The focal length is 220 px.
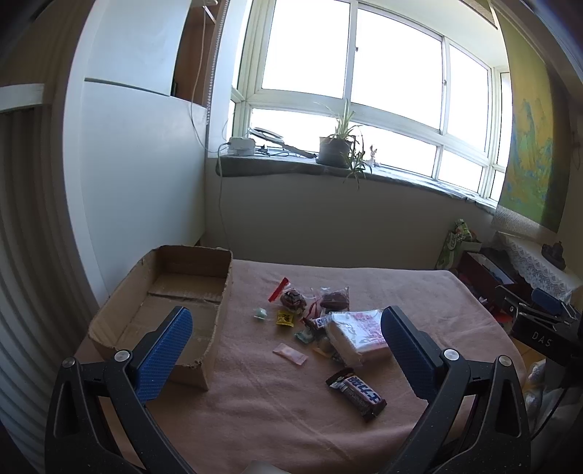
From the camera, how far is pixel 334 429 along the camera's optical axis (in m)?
0.186

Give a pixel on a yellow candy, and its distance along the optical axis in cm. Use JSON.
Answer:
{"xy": [285, 318], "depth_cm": 35.1}

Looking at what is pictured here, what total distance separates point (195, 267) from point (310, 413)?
0.340 metres

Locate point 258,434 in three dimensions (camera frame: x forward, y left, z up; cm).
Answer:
(17.6, 3.1, -20.7)

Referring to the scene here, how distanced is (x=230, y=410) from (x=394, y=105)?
6.357 ft

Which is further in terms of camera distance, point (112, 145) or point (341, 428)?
point (112, 145)

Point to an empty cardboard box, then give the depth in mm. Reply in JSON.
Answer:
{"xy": [182, 288], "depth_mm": 384}

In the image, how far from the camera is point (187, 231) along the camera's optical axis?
2.388 feet

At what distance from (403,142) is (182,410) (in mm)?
1940

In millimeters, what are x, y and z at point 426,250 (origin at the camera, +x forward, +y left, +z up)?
(990, -714, -38)

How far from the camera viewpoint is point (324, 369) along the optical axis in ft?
0.881

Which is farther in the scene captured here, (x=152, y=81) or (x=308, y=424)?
(x=152, y=81)

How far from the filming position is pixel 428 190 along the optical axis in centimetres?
86.2

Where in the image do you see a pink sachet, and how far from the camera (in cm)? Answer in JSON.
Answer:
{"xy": [289, 353], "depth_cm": 29.0}

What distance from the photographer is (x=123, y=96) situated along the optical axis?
0.264 metres

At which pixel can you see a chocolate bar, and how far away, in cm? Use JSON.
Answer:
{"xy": [357, 393], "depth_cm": 21.7}

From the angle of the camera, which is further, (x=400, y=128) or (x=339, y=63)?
(x=400, y=128)

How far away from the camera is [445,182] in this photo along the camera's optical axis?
1569 millimetres

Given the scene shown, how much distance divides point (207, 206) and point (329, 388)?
0.811 metres

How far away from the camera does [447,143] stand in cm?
142.5

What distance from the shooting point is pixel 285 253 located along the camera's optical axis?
0.958m
